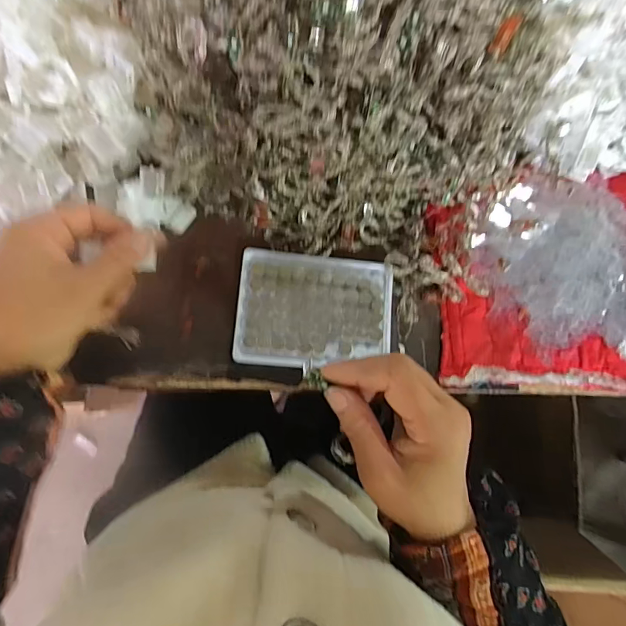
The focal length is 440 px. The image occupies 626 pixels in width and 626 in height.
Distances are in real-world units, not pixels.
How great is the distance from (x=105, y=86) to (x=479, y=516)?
15.47 inches

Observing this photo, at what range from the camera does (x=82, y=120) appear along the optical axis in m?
0.333

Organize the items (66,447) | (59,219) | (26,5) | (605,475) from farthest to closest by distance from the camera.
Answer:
(605,475)
(66,447)
(26,5)
(59,219)

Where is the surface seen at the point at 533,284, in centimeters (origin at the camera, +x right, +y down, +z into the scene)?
(20.3, -2.6, 40.8)

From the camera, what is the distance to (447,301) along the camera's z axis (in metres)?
0.400

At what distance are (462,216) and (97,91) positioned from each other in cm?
31.1

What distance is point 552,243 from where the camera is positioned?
1.349 ft

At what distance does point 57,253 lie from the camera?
0.254 meters

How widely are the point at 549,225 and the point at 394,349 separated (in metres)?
0.191

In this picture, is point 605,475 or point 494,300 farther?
point 605,475

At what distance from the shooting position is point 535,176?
0.432 metres

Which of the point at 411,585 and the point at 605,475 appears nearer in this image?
the point at 411,585

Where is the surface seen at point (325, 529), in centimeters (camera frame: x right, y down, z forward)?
(1.0, 16.2, 33.3)

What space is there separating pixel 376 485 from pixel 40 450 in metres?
0.202

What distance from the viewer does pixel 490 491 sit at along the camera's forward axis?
0.313 metres

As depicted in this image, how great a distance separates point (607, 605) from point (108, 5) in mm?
909

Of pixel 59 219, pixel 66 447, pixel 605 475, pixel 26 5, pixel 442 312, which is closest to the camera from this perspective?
pixel 59 219

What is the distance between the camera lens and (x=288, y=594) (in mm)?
248

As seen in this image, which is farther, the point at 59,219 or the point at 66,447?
the point at 66,447

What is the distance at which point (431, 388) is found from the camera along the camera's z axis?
25.7cm

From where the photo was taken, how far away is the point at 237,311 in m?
0.368

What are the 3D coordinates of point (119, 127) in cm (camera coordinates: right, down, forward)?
(-14.7, -14.1, 33.6)

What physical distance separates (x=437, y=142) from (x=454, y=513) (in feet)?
0.917
